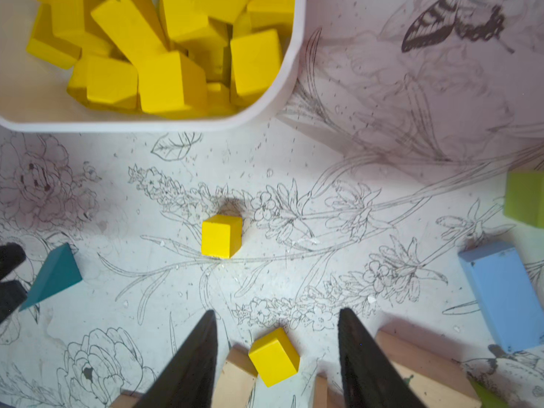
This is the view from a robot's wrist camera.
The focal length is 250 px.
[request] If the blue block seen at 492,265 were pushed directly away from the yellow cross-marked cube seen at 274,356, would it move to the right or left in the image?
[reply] Right.
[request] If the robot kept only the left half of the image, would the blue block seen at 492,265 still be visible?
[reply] No.
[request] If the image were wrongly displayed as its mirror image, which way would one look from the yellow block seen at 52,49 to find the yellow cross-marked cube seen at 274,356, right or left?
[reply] Left.
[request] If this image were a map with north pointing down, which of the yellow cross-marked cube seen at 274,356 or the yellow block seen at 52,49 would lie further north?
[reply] The yellow cross-marked cube.
